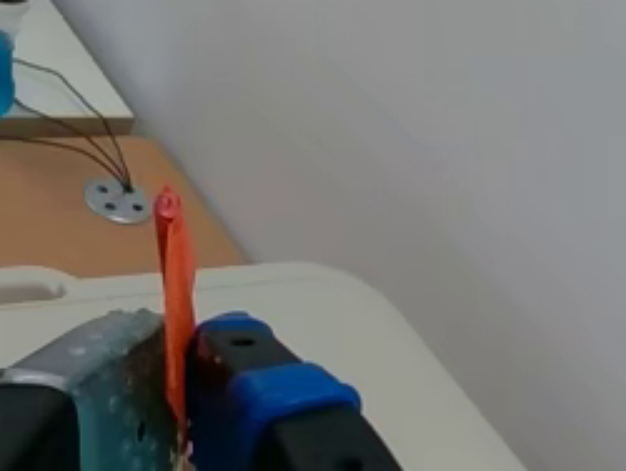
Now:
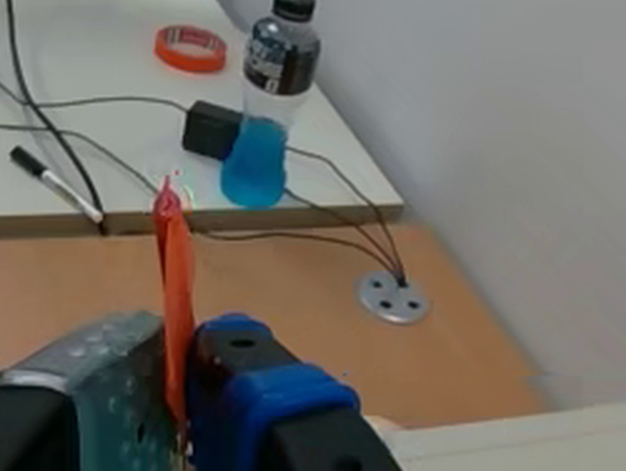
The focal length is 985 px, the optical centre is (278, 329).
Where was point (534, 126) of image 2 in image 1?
[242, 38]
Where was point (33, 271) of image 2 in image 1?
out of view
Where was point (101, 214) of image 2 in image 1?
out of view
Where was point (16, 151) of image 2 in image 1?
out of view
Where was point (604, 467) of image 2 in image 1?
[260, 311]
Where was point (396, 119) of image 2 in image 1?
[126, 35]
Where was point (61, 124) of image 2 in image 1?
out of view
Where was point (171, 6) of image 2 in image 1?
out of view
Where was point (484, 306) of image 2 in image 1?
[205, 209]
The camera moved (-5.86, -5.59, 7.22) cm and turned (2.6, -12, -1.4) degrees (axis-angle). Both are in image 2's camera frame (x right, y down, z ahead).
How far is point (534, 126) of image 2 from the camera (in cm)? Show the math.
Same point in image 1: (242, 38)
Lens distortion: small
Without the rotation = (242, 38) rotated by (-2.6, 12, 1.4) degrees = (456, 84)
Shift in x = 456 - 534 = -78 px
Pixels from centre = 456 - 278 = 178 px
Depth = (focal length * move right - pixels from centre * move ahead) / shift = (985 * (-5.86) - 178 * 7.22) / (-78) = (-5772.1 - 1285.16) / (-78) = -7057.26 / (-78) = 90.5 cm
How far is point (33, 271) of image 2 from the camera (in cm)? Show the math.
Same point in image 1: out of view, so can't triangulate
Estimated depth ~ 86.9 cm
